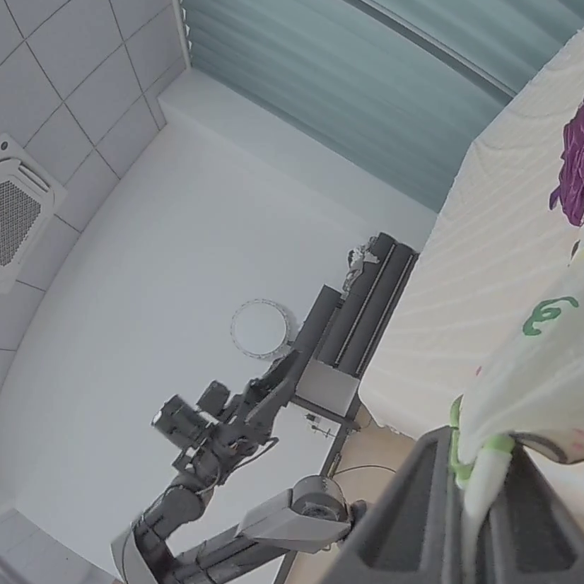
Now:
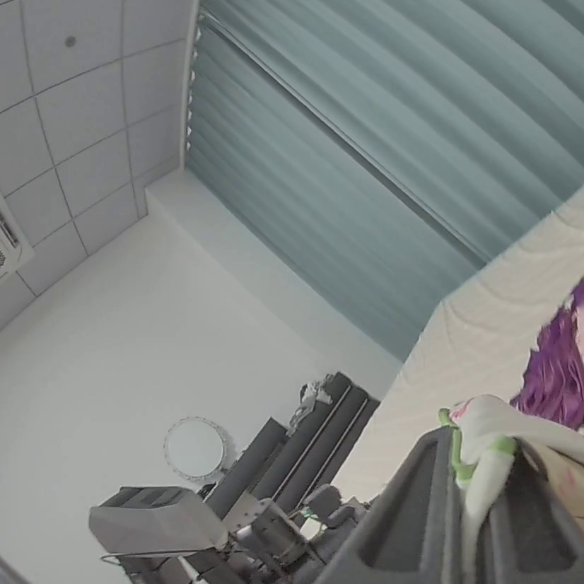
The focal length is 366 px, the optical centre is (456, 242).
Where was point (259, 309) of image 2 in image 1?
[295, 186]
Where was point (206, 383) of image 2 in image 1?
[259, 267]
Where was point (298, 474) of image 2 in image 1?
[358, 334]
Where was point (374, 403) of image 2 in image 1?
[416, 256]
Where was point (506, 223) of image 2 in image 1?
[531, 54]
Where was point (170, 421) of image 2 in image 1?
[231, 309]
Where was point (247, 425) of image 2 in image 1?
[303, 300]
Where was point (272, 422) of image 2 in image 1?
[326, 289]
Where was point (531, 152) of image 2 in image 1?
out of view
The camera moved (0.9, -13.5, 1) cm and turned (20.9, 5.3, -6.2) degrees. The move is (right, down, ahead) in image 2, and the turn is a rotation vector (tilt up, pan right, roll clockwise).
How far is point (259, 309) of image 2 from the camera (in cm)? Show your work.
Match in image 1: (295, 186)
Lens distortion: too large to triangulate
Depth ≈ 287.1 cm
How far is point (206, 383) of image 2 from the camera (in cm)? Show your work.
Match in image 1: (259, 267)
Lens distortion: too large to triangulate
Depth ≈ 254.6 cm
